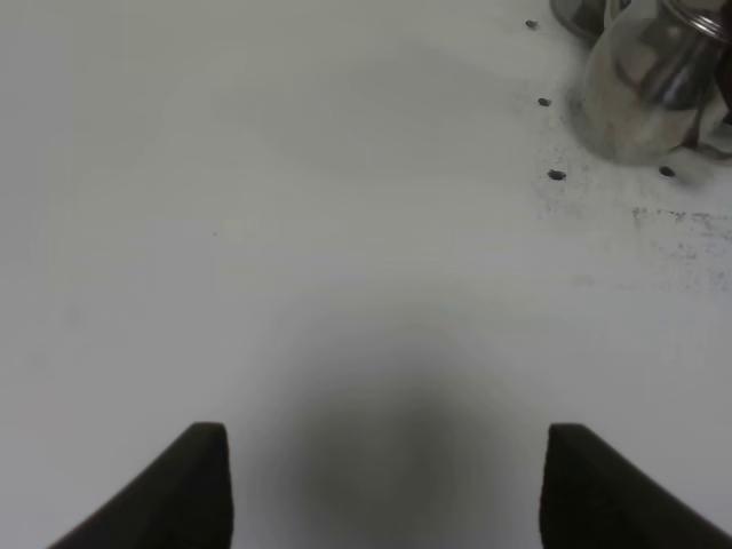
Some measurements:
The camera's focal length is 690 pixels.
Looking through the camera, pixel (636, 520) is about 9 centimeters away.
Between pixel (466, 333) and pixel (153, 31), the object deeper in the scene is pixel (153, 31).
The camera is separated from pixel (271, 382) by 34 centimeters.
